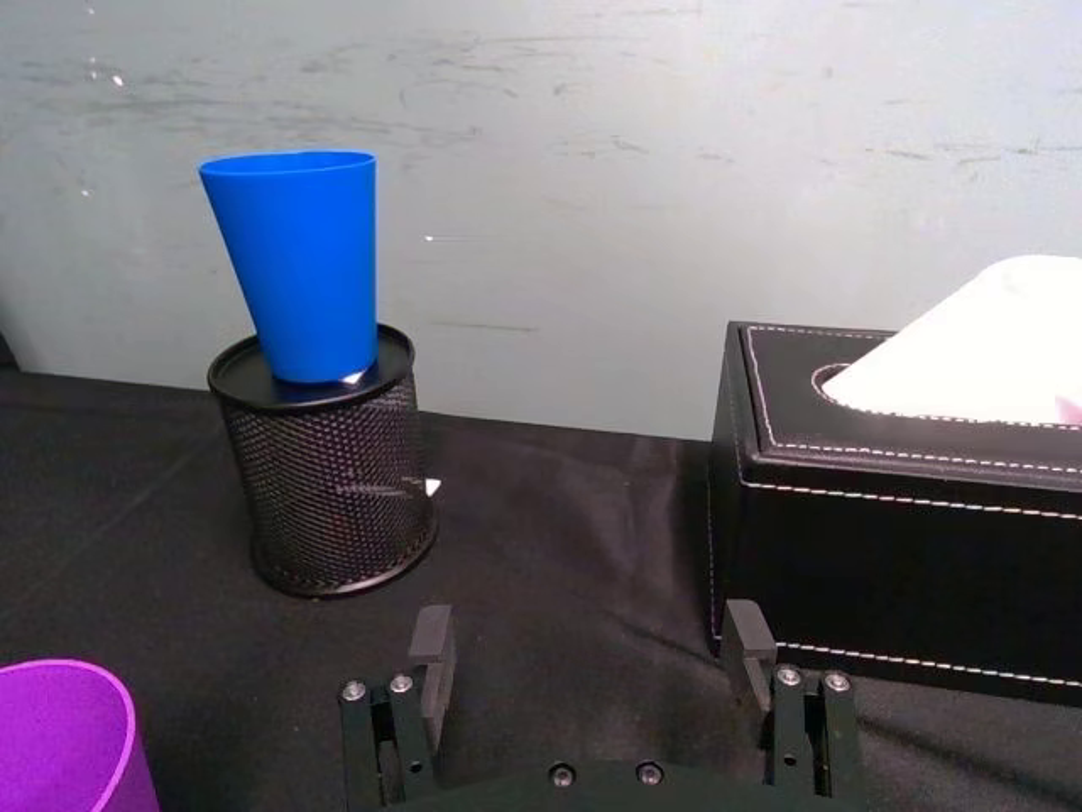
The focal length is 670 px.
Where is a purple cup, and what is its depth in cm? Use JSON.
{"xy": [73, 757], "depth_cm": 18.1}
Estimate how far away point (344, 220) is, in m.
0.236
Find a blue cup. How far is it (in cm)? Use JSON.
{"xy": [295, 212], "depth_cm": 22.7}
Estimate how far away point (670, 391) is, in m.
0.687
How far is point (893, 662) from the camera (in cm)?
24.0
